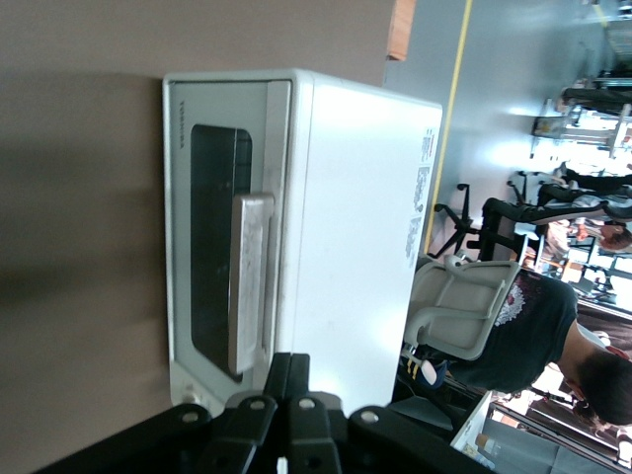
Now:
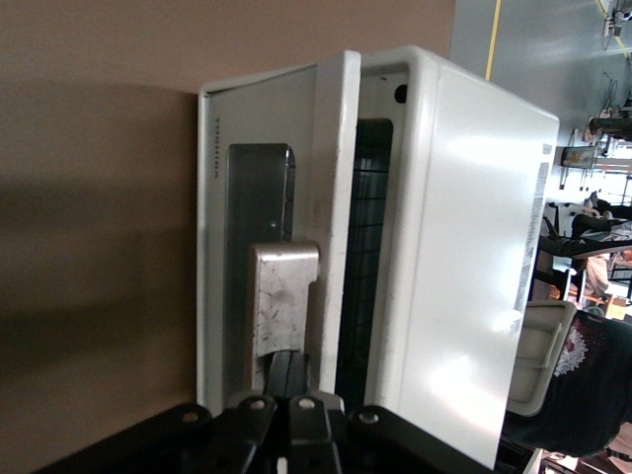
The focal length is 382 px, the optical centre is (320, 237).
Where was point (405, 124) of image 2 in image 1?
[291, 119]
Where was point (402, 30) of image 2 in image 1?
[344, 17]
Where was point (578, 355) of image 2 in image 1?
[516, 308]
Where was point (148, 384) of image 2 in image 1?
[128, 307]
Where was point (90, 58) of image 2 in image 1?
[75, 53]
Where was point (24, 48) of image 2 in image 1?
[24, 47]
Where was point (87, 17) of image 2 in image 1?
[71, 20]
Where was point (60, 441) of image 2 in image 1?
[63, 345]
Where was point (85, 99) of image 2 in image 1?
[72, 85]
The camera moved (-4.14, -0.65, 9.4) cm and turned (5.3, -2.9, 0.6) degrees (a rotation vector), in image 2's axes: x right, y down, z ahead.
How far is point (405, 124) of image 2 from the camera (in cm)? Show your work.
Match in image 1: (291, 119)
Lens distortion: small
Corrected for the turn = (291, 119) rotated by (-5.3, 2.9, -0.6) degrees = (310, 157)
Parallax in x = 310 − 405 = -95 px
Pixels from centre = 310 − 320 = -10 px
Depth = (focal length × move right − pixels from centre × move ahead) ÷ parallax = (382 × (-4.14) − (-10) × 9.4) ÷ (-95) = (-1581.48 − (-94)) ÷ (-95) = -1487.48 ÷ (-95) = 15.7 cm
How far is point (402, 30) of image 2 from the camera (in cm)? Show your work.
Match in image 1: (344, 17)
Lens distortion: small
Corrected for the turn = (344, 17) rotated by (-5.3, 2.9, -0.6) degrees = (360, 61)
Parallax in x = 360 − 402 = -42 px
Pixels from centre = 360 − 320 = 40 px
Depth = (focal length × move right − pixels from centre × move ahead) ÷ parallax = (382 × (-4.14) − 40 × 9.4) ÷ (-42) = (-1581.48 − 376) ÷ (-42) = -1957.48 ÷ (-42) = 46.6 cm
